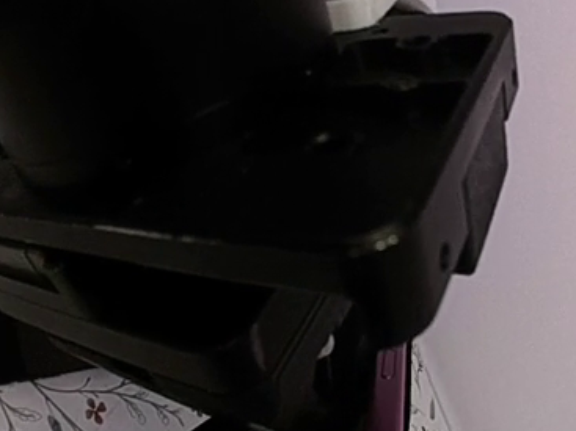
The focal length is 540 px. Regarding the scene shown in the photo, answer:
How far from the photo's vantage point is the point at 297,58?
7.1 cm

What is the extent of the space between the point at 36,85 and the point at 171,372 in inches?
1.63

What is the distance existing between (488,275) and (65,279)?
1.819 feet

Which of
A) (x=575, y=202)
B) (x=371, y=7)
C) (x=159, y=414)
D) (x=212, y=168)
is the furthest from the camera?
(x=575, y=202)

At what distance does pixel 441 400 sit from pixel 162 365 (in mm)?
585

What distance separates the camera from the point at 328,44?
7.8cm

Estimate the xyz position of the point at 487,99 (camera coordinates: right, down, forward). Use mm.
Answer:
(25, -15, 65)

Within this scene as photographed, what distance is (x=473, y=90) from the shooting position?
61 mm

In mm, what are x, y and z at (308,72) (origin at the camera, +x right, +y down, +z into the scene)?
(3, -20, 73)

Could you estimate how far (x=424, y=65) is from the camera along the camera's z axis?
0.072 meters

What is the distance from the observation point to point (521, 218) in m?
0.539

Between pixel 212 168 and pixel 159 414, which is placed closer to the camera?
pixel 212 168

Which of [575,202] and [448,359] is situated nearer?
[575,202]

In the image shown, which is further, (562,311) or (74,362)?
(562,311)

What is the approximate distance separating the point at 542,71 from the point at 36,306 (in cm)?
56.6

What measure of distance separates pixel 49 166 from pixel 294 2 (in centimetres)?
3.9

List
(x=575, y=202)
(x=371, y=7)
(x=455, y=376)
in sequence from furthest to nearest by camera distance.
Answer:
(x=455, y=376)
(x=575, y=202)
(x=371, y=7)

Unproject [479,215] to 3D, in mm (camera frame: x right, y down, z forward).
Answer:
(25, 0, 66)

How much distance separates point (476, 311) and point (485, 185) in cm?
54.8

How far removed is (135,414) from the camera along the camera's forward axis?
292mm

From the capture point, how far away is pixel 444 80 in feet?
0.210

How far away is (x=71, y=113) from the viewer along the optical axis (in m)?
0.060

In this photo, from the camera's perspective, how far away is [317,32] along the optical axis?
0.074 m
